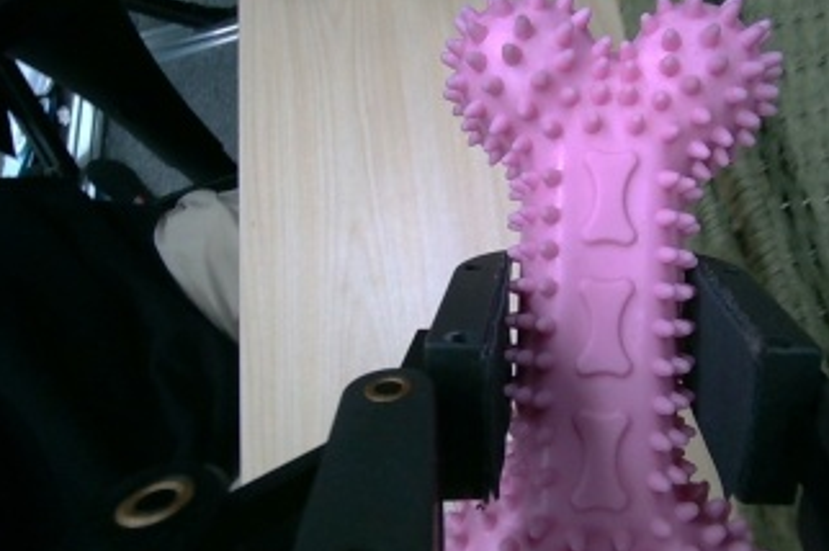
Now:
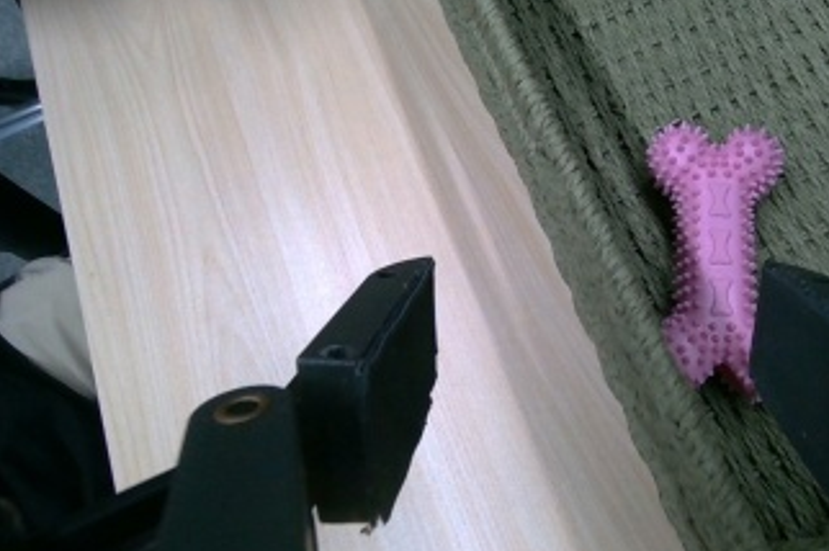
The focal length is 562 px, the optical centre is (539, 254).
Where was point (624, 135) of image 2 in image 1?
[792, 196]
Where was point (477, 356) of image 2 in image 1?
hidden
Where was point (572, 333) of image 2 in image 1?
hidden
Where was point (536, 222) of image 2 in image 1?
hidden
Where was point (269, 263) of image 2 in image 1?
[408, 249]
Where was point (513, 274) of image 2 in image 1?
hidden
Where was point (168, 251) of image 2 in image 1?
[321, 216]
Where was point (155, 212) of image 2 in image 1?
[316, 177]
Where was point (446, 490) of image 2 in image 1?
hidden
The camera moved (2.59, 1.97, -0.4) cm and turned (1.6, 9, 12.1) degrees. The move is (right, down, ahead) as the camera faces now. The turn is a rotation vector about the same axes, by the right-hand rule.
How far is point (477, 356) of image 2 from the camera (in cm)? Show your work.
Match in image 1: hidden, so can't triangulate
Depth ≈ 25.6 cm
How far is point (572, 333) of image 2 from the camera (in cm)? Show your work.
Match in image 1: hidden, so can't triangulate
Depth ≈ 25.4 cm
